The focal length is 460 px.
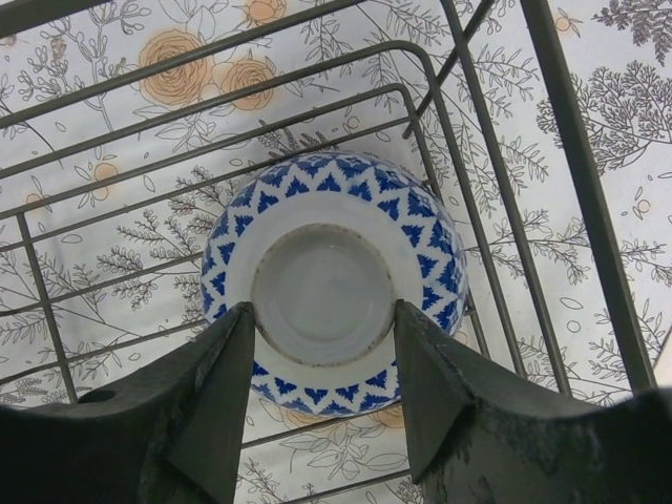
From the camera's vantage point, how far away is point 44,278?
235 millimetres

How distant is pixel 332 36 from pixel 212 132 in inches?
3.06

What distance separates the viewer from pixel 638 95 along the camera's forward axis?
221 millimetres

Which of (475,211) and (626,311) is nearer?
(626,311)

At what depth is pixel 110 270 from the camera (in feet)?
0.77

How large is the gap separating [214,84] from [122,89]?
1.94 inches

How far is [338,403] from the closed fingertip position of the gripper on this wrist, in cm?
4.0

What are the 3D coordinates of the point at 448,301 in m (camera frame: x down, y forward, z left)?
(0.018, 0.160, -0.040)

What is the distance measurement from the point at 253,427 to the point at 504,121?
0.650 feet

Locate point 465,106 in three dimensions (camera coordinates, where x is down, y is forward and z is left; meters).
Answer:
(-0.072, 0.226, -0.064)

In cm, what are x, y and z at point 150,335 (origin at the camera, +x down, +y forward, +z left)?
(4.3, 23.2, 9.6)

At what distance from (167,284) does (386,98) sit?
0.15 m

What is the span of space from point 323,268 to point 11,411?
0.12m

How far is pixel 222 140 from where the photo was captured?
231 mm

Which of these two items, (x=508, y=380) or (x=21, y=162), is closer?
(x=508, y=380)

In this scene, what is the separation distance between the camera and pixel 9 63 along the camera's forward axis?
23.8 centimetres

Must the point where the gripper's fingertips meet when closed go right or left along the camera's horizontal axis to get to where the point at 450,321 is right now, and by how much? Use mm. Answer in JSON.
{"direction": "right", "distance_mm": 45}

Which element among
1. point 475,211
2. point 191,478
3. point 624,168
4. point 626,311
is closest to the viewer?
point 191,478

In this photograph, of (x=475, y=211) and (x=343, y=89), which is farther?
(x=343, y=89)

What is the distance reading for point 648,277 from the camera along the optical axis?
0.22 m

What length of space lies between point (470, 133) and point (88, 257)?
20.6 centimetres

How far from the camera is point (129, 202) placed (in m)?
0.23

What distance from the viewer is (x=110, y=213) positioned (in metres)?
0.23

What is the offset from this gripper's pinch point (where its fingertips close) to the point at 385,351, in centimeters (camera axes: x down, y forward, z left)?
(1.5, 0.9, -2.1)

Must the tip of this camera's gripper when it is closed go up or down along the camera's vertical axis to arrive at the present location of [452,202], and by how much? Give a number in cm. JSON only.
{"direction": "up", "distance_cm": 4.5}

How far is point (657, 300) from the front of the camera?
22.0 centimetres

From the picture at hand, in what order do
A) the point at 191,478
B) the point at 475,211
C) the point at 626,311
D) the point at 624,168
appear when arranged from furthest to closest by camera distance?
the point at 624,168
the point at 475,211
the point at 626,311
the point at 191,478
